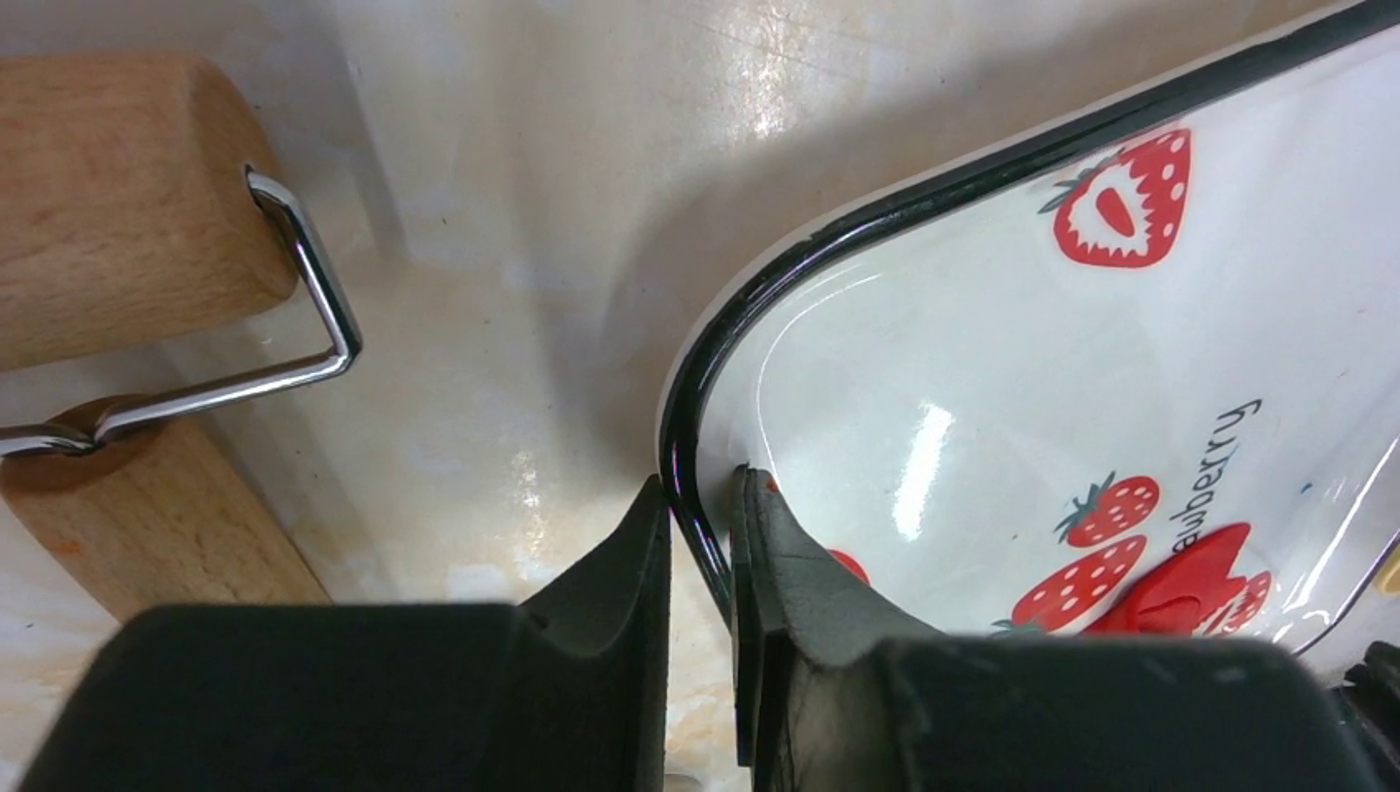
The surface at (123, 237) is 0.03 m above the table.
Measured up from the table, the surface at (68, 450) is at 0.02 m.
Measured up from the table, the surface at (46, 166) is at 0.03 m.
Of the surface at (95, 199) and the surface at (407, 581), the surface at (407, 581) is lower.
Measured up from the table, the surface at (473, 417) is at 0.00 m.
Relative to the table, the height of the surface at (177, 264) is 0.03 m.
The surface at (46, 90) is 0.02 m above the table.
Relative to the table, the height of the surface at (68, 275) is 0.03 m.
